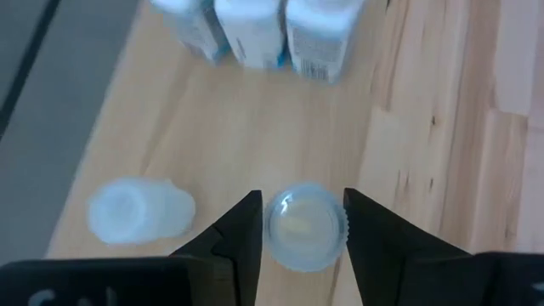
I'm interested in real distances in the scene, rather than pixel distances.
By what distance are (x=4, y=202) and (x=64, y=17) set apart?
963 mm

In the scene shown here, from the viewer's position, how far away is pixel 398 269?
63 mm

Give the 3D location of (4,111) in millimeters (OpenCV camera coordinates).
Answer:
(-1319, -218, 1334)

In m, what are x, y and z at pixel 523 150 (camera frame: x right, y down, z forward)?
(0.285, -0.006, 0.312)

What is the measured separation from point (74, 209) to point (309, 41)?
0.199m

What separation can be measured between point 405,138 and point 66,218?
0.340m

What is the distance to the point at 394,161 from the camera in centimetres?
32.6

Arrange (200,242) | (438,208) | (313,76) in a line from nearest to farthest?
1. (200,242)
2. (313,76)
3. (438,208)

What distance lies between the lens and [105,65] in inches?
52.45

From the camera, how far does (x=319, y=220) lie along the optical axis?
0.096 metres

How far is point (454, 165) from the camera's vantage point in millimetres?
317

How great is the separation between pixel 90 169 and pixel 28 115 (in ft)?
5.072

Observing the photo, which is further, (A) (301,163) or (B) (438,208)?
(B) (438,208)

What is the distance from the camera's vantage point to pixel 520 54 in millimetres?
335

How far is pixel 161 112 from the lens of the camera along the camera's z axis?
0.207 m

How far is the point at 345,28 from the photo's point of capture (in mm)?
142

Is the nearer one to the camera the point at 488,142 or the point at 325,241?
the point at 325,241
